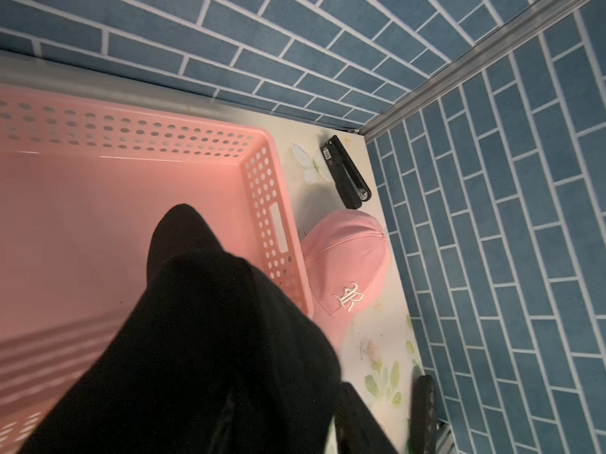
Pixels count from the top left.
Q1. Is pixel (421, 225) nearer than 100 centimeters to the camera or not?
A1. Yes

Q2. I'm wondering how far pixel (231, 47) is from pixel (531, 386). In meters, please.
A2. 0.779 meters

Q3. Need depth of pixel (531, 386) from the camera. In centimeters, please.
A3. 51.5 centimeters

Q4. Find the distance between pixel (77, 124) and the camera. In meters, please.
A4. 0.243 meters

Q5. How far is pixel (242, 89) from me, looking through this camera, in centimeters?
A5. 44.2 centimeters

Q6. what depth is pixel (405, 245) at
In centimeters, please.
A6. 68.4 centimeters

